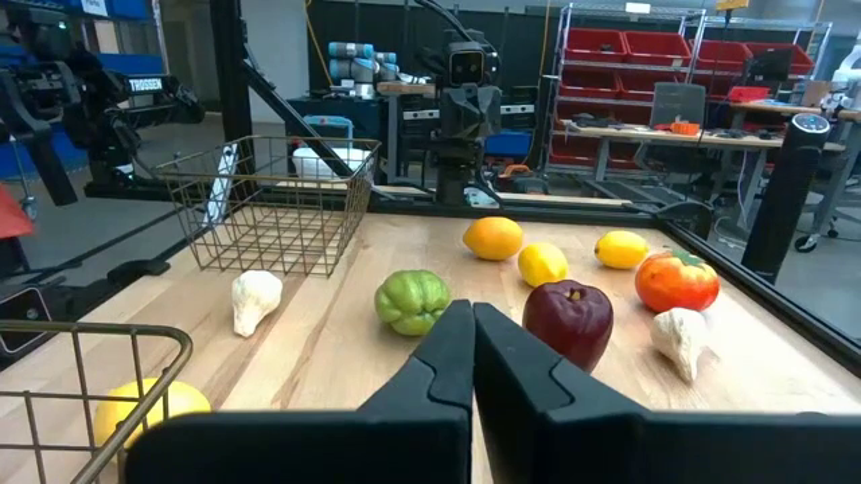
Would taping a card over the right half of the image leave the tomato-like orange fruit at (x=677, y=281) mostly uncovered?
no
If I add a logo on one half, which half keeps it off the dark red apple, left or right?
left
Would telling the robot to swing its gripper rightward in the camera frame send it away from it or toward it, with respect to the dark red apple?
toward it
